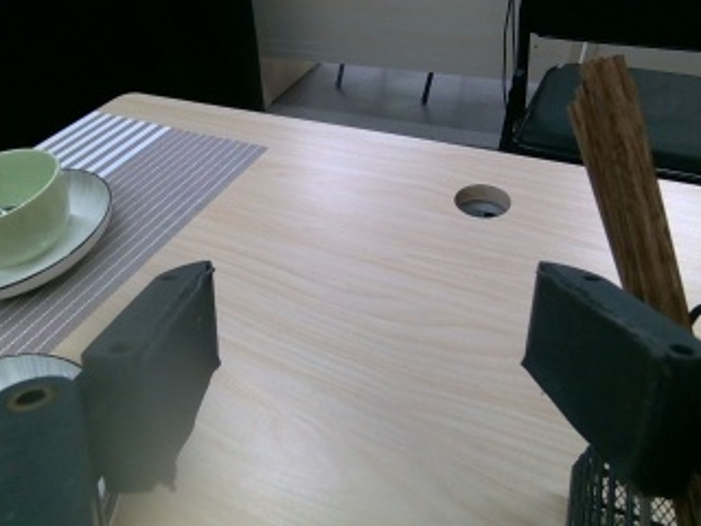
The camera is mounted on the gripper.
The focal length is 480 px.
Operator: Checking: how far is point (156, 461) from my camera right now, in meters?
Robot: The camera is 0.070 m from point (156, 461).
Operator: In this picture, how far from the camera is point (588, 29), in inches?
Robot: I'd say 30.9 in.
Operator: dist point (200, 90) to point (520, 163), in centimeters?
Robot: Looks like 143.4 cm.
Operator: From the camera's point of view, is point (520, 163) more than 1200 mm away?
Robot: No.
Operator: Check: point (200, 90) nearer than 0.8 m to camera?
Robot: No.
